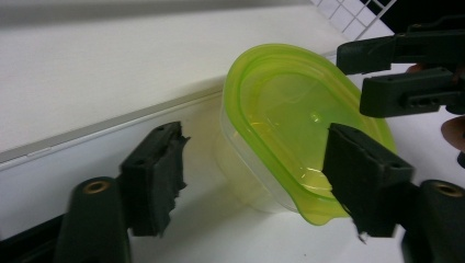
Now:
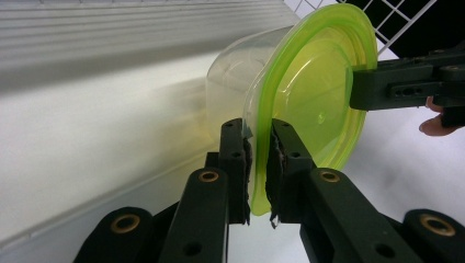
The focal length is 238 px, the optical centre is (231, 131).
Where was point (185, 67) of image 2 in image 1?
[187, 20]
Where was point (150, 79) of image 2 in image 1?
[154, 27]
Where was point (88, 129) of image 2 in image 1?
[97, 63]
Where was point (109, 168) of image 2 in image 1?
[117, 96]
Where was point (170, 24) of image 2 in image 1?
out of view
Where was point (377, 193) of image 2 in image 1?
hidden
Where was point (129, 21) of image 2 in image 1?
out of view
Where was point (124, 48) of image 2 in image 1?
out of view
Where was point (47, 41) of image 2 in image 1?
out of view
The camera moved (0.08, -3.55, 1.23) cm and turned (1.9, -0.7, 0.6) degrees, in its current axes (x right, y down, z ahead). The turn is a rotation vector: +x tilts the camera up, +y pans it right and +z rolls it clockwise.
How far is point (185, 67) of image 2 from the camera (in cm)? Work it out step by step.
Match in image 1: (187, 20)
Lens distortion: small
Corrected for the turn = (187, 20) rotated by (-1.9, 0.7, -0.6) degrees = (190, 30)
Shift in y = 30 − 67 = -37 px
Pixels from centre = 30 − 131 = -101 px
Depth = (focal length × move down − pixels from centre × move ahead) / shift = (238 × (-3.55) − (-101) × 1.23) / (-37) = (-844.9 − (-124.23)) / (-37) = -720.67 / (-37) = 19.5 cm
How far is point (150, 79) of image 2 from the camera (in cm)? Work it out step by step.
Match in image 1: (154, 27)
Lens distortion: small
Corrected for the turn = (154, 27) rotated by (-1.9, 0.7, -0.6) degrees = (157, 37)
Shift in y = 37 − 79 = -42 px
Pixels from centre = 37 − 131 = -94 px
Depth = (focal length × move down − pixels from centre × move ahead) / shift = (238 × (-3.55) − (-94) × 1.23) / (-42) = (-844.9 − (-115.62)) / (-42) = -729.28 / (-42) = 17.4 cm
